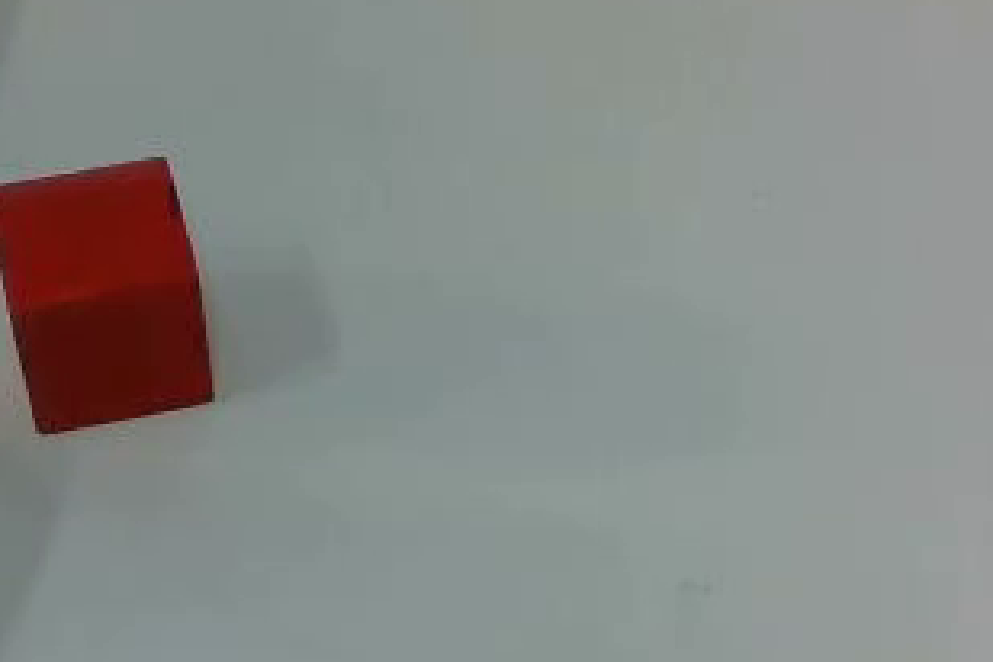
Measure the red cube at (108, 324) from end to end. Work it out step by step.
True size ≈ 6.7 cm
Edges: (80, 171), (126, 417)
Apparent size = sqrt((126 - 80)^2 + (417 - 171)^2) = 250 px
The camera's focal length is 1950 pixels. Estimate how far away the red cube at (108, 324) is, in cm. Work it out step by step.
Depth = focal length * true size / apparent size = 1950 * 6.7 / 250 = 52.3 cm
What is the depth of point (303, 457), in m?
0.518
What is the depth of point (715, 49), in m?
0.623
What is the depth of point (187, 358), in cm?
51.9
